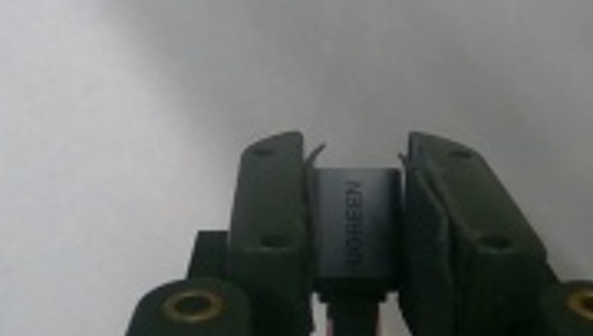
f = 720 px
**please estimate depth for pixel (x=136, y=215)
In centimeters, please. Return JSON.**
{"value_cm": 16.4}

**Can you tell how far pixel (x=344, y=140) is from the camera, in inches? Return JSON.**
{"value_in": 6.5}

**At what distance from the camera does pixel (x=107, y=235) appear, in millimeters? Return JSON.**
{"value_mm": 163}

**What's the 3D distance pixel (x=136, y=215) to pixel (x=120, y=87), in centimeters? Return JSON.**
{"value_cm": 3.3}

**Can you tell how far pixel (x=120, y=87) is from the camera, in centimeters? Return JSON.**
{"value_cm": 17.5}

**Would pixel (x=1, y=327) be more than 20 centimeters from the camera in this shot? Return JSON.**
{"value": false}

